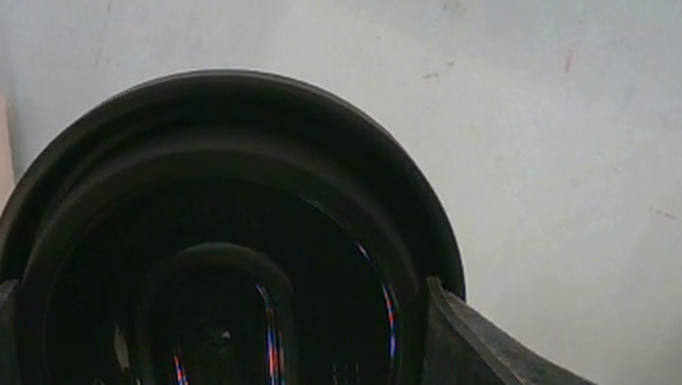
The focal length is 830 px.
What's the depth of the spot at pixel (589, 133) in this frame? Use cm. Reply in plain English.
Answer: Looks like 33.1 centimetres.
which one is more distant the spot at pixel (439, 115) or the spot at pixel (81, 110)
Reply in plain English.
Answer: The spot at pixel (81, 110), by depth.
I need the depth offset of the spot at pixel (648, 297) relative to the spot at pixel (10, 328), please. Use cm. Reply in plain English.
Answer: Depth difference is 20.1 centimetres.
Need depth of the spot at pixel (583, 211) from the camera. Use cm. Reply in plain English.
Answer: It's roughly 33.1 centimetres from the lens.
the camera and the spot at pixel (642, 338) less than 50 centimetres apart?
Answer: yep
